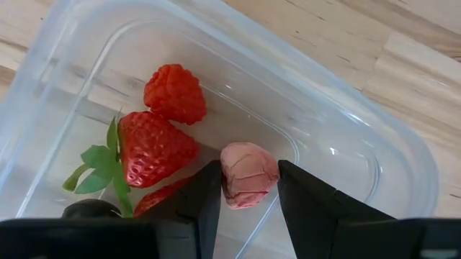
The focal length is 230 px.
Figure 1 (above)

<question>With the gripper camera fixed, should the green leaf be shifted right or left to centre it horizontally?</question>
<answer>right</answer>
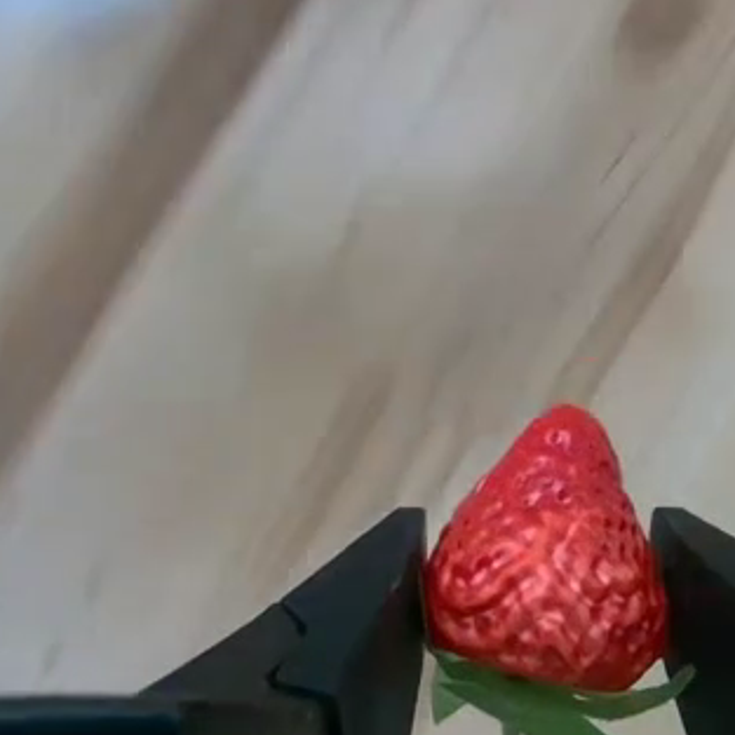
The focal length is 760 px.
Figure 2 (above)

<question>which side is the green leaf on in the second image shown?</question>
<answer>right</answer>
